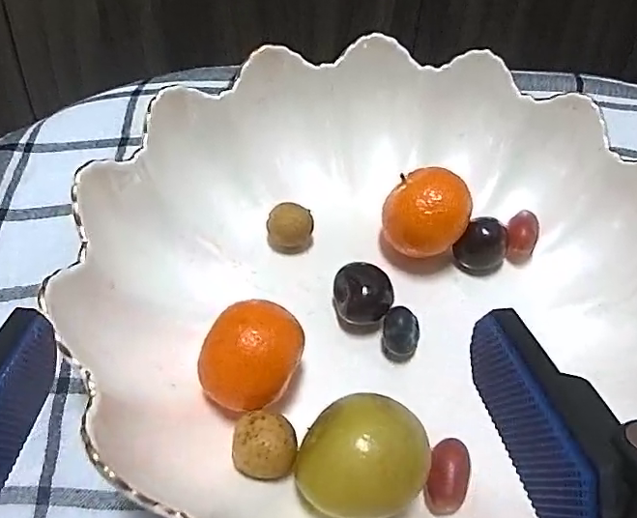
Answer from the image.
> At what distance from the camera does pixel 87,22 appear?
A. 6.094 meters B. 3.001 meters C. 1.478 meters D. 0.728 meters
D
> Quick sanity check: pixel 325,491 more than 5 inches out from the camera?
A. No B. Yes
B
